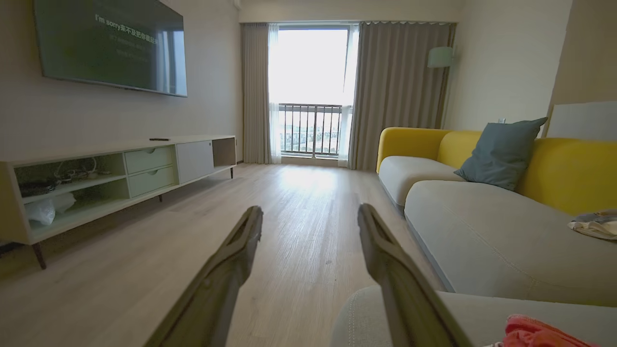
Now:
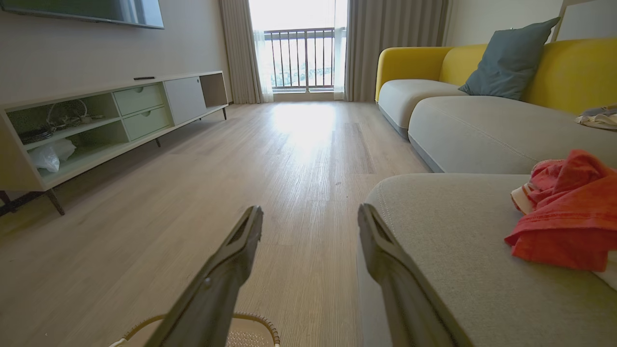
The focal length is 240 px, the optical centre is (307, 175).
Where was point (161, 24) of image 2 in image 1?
[185, 93]
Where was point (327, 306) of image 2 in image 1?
out of view
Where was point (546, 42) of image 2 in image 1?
[537, 138]
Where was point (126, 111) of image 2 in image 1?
[133, 169]
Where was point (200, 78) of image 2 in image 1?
[213, 141]
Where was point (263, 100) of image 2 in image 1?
[271, 161]
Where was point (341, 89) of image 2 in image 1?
[345, 158]
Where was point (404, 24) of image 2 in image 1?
[406, 105]
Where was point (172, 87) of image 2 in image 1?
[183, 150]
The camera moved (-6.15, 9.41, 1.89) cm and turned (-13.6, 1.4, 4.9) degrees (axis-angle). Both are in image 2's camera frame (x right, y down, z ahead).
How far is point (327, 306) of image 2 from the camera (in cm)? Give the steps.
Same point in image 1: out of view, so can't triangulate
Estimated depth: about 64.1 cm
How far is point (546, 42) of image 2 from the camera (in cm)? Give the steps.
Same point in image 1: (537, 138)
Lens distortion: too large to triangulate
Estimated depth: about 121.9 cm
